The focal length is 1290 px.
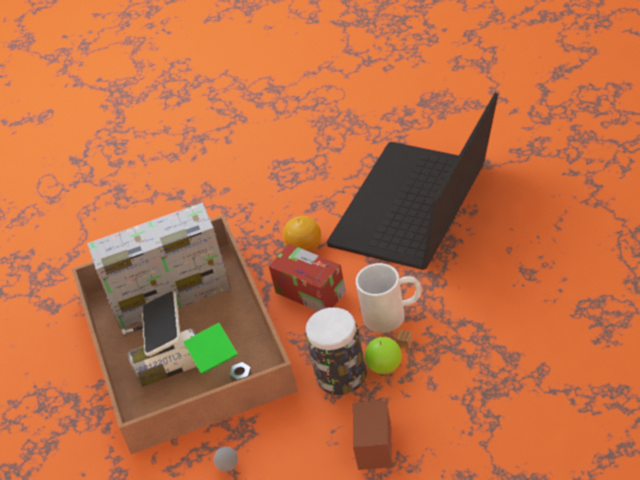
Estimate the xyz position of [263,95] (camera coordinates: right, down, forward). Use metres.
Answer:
(-0.122, -0.311, 2.779)

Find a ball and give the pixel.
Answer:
[225,459]

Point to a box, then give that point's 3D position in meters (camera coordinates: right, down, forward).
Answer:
(307, 278), at (-0.022, 0.068, 2.280)

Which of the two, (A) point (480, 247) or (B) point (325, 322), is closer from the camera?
(B) point (325, 322)

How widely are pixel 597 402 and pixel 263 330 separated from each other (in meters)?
0.600

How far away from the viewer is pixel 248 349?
89.73 inches

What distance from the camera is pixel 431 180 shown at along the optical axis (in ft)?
8.187

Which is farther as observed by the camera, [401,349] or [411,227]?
[411,227]

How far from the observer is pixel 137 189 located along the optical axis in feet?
8.621

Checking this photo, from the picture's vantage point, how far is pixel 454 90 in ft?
8.838

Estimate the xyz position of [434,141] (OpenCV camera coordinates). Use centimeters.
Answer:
(23.0, -19.8, 259.2)

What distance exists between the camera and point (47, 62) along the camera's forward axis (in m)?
2.986

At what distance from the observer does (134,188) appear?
8.633 ft

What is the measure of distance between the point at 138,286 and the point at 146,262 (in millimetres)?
59

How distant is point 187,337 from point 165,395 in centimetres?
10.8

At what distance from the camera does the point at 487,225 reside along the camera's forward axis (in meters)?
2.406

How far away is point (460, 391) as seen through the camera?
2.148 metres

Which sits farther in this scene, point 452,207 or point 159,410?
point 452,207

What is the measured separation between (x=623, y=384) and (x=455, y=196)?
1.543 feet
